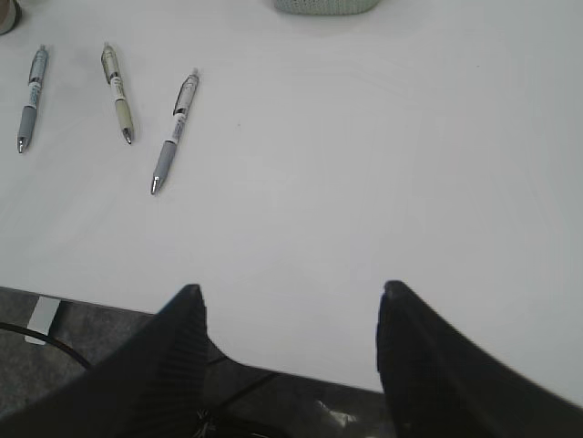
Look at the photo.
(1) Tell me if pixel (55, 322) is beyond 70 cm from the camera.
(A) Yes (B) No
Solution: (A)
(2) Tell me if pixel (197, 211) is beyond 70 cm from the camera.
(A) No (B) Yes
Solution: (A)
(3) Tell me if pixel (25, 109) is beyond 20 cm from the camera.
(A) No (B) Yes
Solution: (B)
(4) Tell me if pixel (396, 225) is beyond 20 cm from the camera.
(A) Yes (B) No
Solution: (A)
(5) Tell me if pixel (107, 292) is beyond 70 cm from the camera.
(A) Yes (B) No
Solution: (B)
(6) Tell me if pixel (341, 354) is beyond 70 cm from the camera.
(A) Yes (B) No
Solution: (B)
